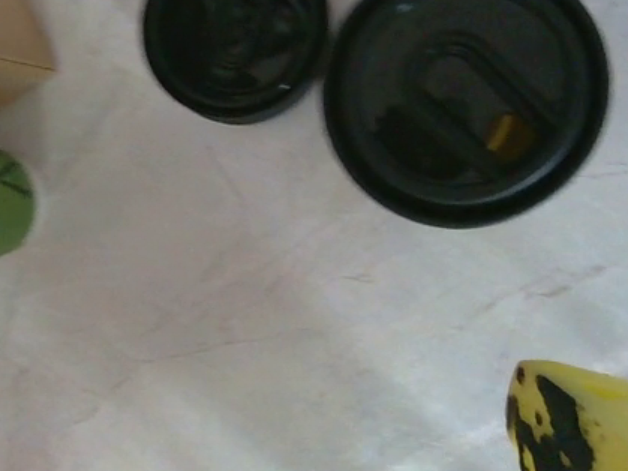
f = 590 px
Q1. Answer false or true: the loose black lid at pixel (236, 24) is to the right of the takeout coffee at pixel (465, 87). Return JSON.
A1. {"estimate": "false"}

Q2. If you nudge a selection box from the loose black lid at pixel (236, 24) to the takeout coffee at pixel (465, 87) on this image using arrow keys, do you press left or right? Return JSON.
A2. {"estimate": "right"}

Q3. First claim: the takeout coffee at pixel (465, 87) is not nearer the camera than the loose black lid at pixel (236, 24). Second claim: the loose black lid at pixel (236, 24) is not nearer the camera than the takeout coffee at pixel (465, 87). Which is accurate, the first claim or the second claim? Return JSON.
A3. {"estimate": "the second claim"}

